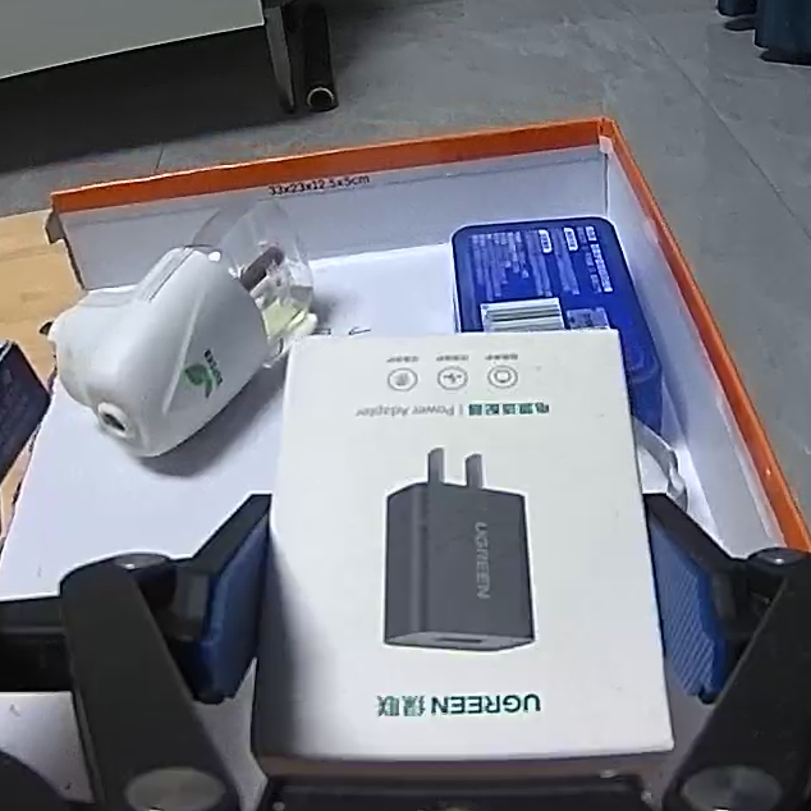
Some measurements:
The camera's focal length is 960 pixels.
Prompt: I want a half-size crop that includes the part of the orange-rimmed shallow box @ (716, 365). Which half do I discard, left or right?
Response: left

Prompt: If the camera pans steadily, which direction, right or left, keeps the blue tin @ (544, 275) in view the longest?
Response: right

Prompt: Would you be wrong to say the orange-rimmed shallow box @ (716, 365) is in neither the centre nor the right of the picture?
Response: yes

